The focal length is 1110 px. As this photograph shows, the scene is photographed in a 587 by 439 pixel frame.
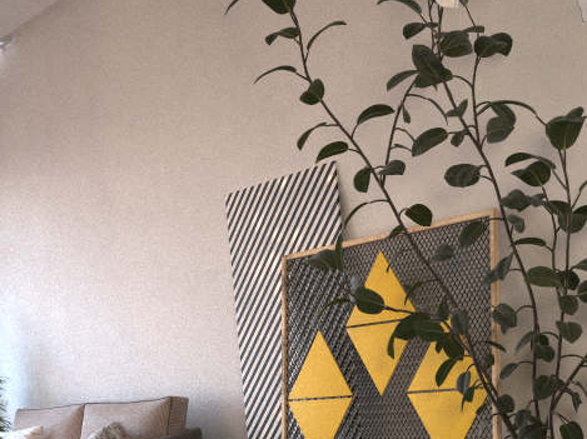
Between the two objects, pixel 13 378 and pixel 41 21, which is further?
pixel 13 378

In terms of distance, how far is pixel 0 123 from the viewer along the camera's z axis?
27.9ft

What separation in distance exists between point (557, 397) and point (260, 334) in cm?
222

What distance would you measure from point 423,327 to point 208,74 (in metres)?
2.50

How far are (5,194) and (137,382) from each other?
2.06 m

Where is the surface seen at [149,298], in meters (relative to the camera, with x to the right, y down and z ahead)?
(-0.93, 0.51, 7.18)

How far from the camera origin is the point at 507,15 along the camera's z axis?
4.86 metres

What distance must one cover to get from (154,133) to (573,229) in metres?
3.52

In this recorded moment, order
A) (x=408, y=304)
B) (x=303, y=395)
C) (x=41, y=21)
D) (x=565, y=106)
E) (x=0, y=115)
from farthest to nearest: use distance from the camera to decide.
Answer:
1. (x=0, y=115)
2. (x=41, y=21)
3. (x=303, y=395)
4. (x=408, y=304)
5. (x=565, y=106)

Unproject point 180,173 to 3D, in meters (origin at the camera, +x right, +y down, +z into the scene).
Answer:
(-0.68, -0.27, 6.79)

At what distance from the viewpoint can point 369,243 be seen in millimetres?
5502

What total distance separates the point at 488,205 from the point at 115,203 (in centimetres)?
314

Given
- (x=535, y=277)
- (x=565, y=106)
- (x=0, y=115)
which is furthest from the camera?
(x=0, y=115)

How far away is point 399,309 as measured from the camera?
4.85 metres

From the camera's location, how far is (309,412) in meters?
5.66

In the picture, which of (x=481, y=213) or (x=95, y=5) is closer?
(x=481, y=213)

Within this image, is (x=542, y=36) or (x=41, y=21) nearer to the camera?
(x=542, y=36)

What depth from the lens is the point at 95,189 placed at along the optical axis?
24.8ft

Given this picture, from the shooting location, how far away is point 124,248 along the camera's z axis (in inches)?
289

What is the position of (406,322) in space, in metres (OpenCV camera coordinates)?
(0.49, 0.44, 4.76)

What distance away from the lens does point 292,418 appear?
5.78 meters

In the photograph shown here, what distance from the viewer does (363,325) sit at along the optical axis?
18.6 ft

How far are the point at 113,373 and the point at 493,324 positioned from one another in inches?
141
